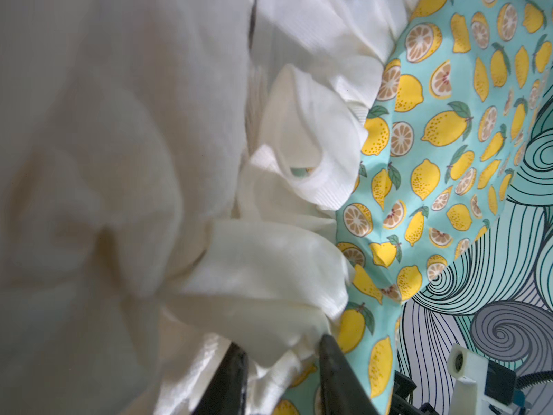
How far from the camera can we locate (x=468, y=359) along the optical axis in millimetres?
233

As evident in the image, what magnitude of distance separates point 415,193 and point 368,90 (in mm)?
69

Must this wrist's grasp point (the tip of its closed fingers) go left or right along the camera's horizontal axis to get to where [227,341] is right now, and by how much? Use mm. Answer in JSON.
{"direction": "left", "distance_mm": 20}

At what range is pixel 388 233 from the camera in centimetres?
14.0

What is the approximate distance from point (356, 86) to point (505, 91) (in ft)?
0.420

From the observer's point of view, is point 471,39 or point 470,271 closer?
point 471,39

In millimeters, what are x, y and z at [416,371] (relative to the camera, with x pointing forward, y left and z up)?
(516, -323, -351)

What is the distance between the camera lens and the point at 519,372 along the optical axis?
0.415m

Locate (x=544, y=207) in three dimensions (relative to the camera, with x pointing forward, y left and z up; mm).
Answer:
(403, -488, 0)

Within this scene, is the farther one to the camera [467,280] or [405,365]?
[405,365]

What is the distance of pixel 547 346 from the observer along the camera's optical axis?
0.394 meters

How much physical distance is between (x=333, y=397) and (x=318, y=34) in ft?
0.414

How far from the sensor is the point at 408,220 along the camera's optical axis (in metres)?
0.147

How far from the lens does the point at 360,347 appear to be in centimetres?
9.8

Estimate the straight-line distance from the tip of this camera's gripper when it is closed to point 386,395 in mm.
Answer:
60

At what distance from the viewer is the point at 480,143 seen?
0.508 ft

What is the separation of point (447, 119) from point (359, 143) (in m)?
0.076

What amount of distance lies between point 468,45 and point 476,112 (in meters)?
0.037

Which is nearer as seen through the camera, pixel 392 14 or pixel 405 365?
pixel 392 14

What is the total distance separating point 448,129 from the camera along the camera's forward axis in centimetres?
14.0

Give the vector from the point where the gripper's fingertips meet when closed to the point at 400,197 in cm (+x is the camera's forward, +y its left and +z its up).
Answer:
(4.6, -7.3, 5.7)

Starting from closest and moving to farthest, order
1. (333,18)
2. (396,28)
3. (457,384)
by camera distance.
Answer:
1. (333,18)
2. (396,28)
3. (457,384)

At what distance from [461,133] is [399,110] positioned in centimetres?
4.8

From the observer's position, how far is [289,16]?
0.090m

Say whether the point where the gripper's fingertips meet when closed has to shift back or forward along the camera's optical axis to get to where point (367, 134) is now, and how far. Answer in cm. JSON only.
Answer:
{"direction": "forward", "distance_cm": 2.1}

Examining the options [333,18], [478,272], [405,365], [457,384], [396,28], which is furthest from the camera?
[405,365]

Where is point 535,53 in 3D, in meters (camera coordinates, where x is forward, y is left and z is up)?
(0.163, -0.188, 0.104)
